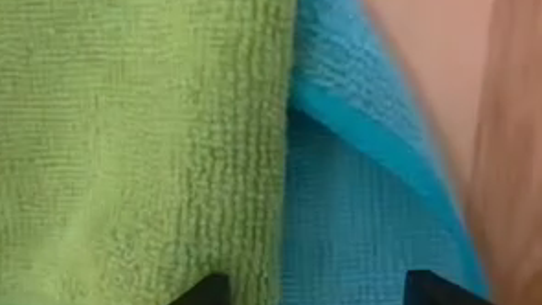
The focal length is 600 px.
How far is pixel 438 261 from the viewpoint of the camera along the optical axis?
11.9 cm

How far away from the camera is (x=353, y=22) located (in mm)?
118

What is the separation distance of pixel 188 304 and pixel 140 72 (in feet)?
0.186

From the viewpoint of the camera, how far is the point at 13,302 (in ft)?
0.460

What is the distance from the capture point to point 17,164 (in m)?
0.138

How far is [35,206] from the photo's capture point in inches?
5.39

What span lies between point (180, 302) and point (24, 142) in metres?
0.070

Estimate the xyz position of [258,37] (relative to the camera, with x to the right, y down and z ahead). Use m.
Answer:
(-0.003, -0.022, 0.115)

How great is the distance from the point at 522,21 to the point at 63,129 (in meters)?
0.099

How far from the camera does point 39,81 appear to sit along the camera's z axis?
0.136m

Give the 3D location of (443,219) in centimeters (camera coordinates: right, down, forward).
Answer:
(3.3, 1.3, 11.6)

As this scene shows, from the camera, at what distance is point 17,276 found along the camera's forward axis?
0.139 m

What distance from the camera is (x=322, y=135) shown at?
0.417 ft

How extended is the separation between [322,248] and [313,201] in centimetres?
1.0

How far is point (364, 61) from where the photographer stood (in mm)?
117

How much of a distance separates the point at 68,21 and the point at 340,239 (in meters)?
0.077

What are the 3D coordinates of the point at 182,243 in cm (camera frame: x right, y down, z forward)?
(-1.7, 1.8, 11.6)
